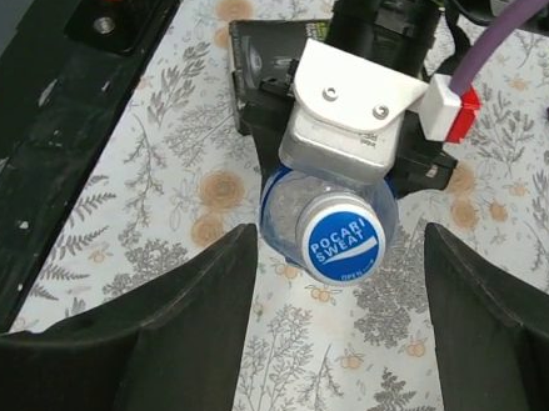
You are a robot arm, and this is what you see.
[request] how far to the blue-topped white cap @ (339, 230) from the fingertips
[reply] ~0.016 m
